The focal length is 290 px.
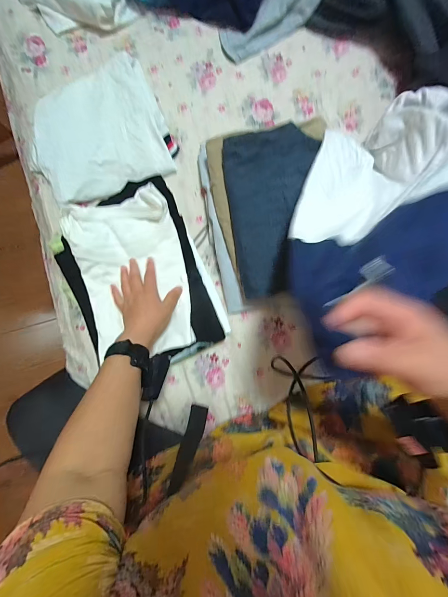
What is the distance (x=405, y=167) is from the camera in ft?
1.52

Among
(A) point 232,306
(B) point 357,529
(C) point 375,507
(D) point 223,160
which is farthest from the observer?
(A) point 232,306

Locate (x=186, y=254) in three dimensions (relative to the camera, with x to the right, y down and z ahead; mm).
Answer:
(-70, -82, 536)

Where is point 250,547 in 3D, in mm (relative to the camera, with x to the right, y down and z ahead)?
(21, 197, 226)

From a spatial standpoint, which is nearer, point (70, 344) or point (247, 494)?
point (247, 494)

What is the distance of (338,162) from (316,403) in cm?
40.9

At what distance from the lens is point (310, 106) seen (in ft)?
1.86

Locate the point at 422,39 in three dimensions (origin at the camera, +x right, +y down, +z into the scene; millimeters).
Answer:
(350, -457, 502)

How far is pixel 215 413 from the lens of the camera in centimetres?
51.9

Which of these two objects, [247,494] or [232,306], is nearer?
[247,494]

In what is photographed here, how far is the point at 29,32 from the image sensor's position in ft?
1.90

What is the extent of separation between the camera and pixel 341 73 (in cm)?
57.8

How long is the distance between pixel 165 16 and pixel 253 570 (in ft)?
2.88

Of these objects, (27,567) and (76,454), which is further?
(76,454)

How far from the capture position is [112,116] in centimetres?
54.2

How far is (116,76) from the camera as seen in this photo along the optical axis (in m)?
0.55

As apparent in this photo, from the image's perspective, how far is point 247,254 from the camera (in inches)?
18.80

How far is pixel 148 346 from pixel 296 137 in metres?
0.41

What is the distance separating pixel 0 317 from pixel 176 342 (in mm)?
752

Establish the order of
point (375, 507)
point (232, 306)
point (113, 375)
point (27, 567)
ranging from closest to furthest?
point (27, 567)
point (375, 507)
point (113, 375)
point (232, 306)

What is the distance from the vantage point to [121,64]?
554 millimetres

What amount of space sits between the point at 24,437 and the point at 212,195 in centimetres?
50.9

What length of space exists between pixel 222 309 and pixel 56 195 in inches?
14.97
